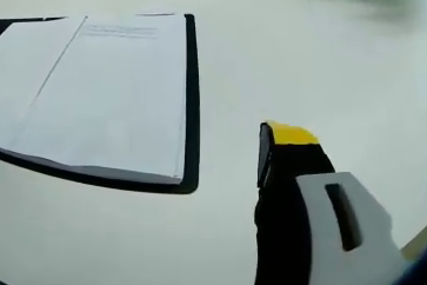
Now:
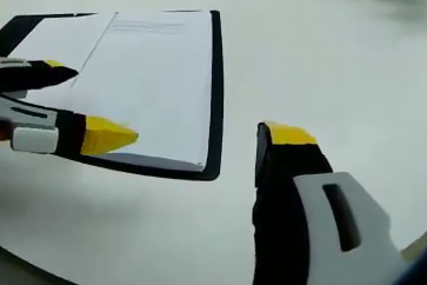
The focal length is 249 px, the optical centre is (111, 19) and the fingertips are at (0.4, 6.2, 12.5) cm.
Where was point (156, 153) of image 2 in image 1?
[130, 166]
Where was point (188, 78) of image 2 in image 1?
[162, 84]
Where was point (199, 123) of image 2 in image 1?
[174, 133]
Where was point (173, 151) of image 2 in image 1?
[148, 164]
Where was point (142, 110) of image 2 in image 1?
[115, 118]
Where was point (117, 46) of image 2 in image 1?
[87, 51]
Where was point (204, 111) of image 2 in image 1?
[178, 120]
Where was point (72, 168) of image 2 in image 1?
[42, 182]
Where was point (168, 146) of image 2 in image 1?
[143, 159]
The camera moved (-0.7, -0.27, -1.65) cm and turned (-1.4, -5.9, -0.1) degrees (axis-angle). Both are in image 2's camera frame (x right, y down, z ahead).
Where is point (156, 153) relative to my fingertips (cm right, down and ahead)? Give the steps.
Same point in image 1: (130, 166)
Lens distortion: too large to triangulate
Depth ~ 21.7 cm
Right of the camera ~ 4.5 cm
Down from the camera ~ 13.3 cm
From the fingertips = (right, down, depth) - fingertips = (4.5, 13.3, 21.7) - (0.4, 6.2, 12.5) = (4.1, 7.1, 9.2) cm
If I closed now, would that point be between the fingertips? no
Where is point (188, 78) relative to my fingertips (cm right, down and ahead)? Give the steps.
Same point in image 1: (162, 84)
Lens distortion: small
With the camera's turn undone = (162, 84) rotated by (1.4, 5.9, 0.1) degrees = (189, 79)
Disparity in x = 189 - 188 = 1 px, too small to triangulate
Depth ~ 29.8 cm
Right of the camera ~ 9.8 cm
Down from the camera ~ 7.5 cm
From the fingertips = (right, down, depth) - fingertips = (9.8, 7.5, 29.8) - (0.4, 6.2, 12.5) = (9.4, 1.3, 17.3) cm
If I closed now, would that point be between the fingertips? no
